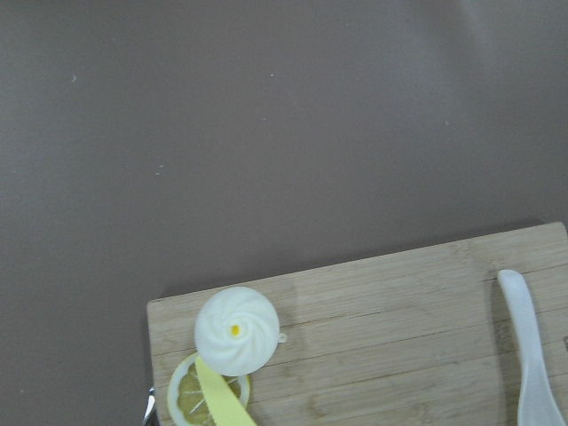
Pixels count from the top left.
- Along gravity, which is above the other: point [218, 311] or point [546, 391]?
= point [218, 311]
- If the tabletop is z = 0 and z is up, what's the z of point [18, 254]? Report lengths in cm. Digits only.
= 0
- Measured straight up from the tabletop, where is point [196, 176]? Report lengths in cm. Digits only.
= 0
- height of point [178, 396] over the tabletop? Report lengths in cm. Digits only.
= 2
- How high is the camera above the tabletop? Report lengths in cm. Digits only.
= 33
